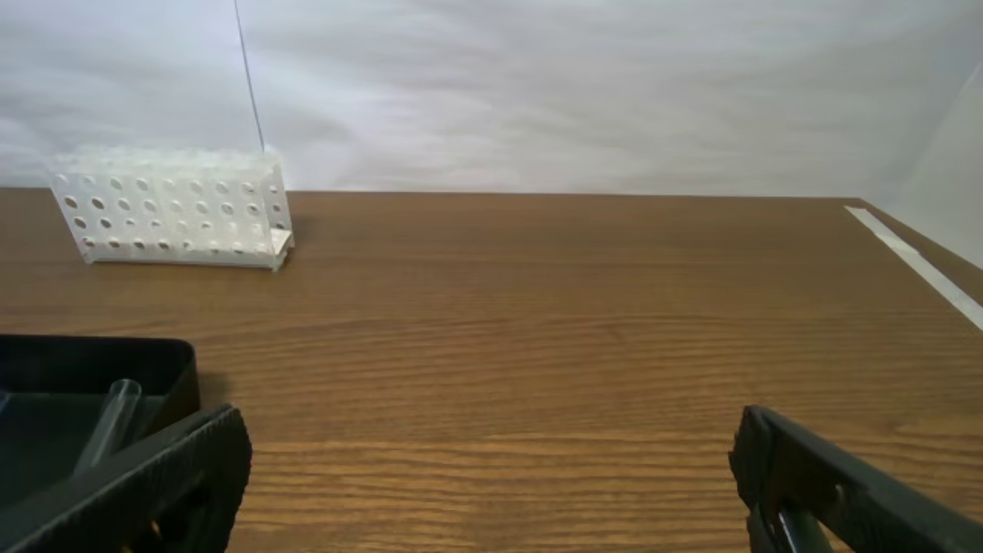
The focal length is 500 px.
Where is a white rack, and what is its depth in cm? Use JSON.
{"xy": [162, 206], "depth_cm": 42.5}
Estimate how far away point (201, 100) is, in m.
0.545
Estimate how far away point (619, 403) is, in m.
0.340
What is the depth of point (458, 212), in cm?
57.4
